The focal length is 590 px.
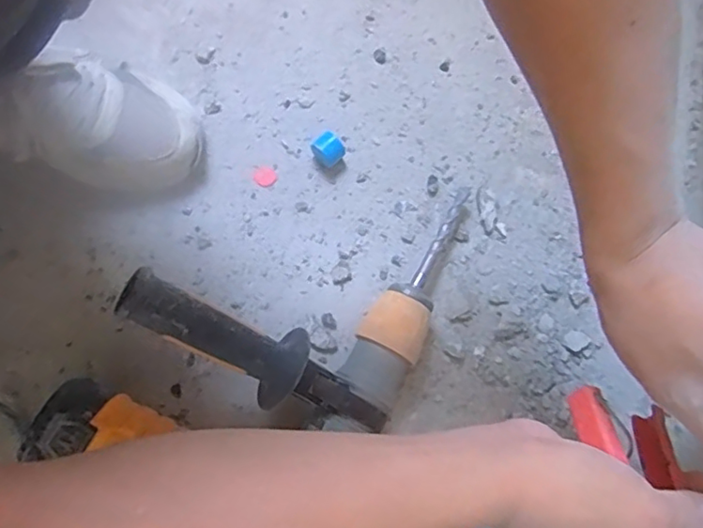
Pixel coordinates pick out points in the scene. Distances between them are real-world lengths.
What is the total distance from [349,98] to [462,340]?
256mm

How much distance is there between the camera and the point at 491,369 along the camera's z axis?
20.13 inches

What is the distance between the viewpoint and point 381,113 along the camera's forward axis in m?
0.572

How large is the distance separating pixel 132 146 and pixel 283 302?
0.617 feet

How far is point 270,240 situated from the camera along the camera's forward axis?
0.537 meters

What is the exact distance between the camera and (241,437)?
0.289 metres

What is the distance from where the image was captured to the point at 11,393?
0.499 m

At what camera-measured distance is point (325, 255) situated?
534 millimetres

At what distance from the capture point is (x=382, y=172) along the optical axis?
0.556 meters

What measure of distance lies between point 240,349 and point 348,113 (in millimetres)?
270

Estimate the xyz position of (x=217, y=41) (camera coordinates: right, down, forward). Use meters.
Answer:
(-0.134, -0.221, 0.582)

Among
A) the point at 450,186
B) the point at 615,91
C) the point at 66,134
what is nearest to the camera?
the point at 615,91

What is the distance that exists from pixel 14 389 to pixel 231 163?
0.275m

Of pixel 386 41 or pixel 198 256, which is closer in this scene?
pixel 198 256

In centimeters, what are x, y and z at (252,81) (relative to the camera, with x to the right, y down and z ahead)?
(-9.6, -17.8, 57.1)

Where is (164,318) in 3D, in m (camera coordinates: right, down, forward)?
(-0.125, 0.037, 0.391)

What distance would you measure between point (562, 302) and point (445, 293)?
0.103m

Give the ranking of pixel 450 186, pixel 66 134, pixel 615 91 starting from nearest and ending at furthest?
pixel 615 91 < pixel 66 134 < pixel 450 186

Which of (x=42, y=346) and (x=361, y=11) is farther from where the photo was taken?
(x=361, y=11)

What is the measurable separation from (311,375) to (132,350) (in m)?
0.175

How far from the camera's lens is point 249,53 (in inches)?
22.82

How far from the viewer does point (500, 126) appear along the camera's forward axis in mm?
572
